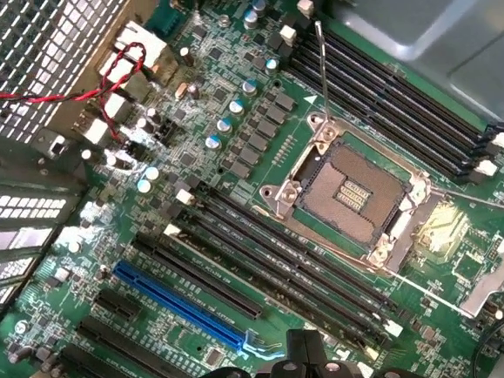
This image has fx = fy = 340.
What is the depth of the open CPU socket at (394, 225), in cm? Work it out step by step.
Physical span: about 7.5 cm
Edges: (371, 271), (422, 170)
Span in pixels = sqrt((422 - 371)^2 + (271 - 170)^2) = 113 px
Depth = focal length * physical span / span in pixels = 340 * 7.5 / 113 = 22.6 cm
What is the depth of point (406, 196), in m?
0.224
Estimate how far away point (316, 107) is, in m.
0.223
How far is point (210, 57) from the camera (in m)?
0.219
